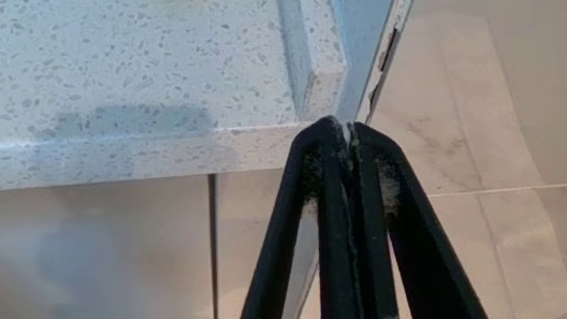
camera-to-spot at column 206, row 146 distance:
12.2 inches
the spot at column 27, row 69 to the spot at column 56, row 163 dist:
1.8 inches
lens-to-spot at column 11, row 148 distance:
11.6 inches
the spot at column 88, row 17 depth:
12.9 inches
distance from camera to the spot at column 27, row 69:
12.3 inches
the spot at column 563, row 116 distance from viewpoint:
11.3 inches
the spot at column 56, row 163 camera range:
11.9 inches
